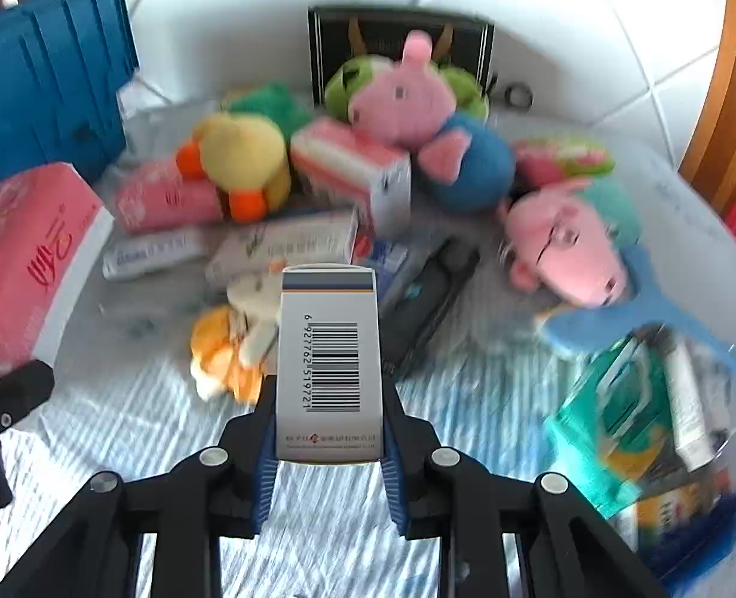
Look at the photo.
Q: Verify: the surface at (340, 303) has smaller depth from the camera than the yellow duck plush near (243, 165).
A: yes
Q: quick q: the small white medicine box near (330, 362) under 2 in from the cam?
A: no
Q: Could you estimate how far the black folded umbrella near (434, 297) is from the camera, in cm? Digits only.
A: 26.5
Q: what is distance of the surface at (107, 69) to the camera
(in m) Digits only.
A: 0.322
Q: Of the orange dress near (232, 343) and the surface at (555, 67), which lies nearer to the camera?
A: orange dress near (232, 343)
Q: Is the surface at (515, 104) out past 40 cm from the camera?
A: yes
